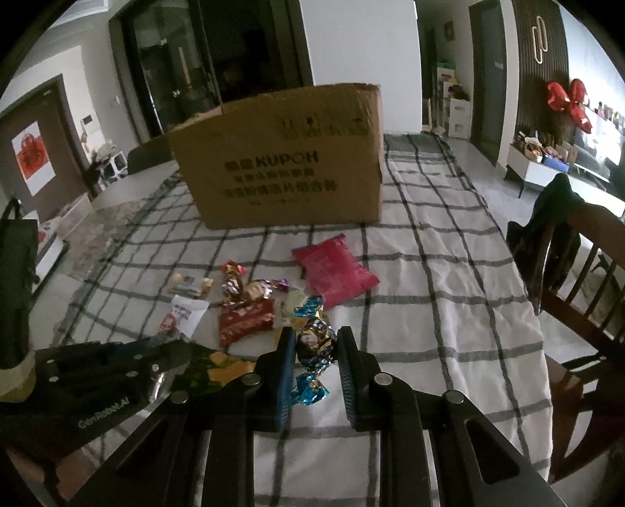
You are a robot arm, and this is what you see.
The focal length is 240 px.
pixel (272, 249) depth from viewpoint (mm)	262
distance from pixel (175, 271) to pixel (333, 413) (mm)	241
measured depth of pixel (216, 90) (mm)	1193
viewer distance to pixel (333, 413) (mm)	138
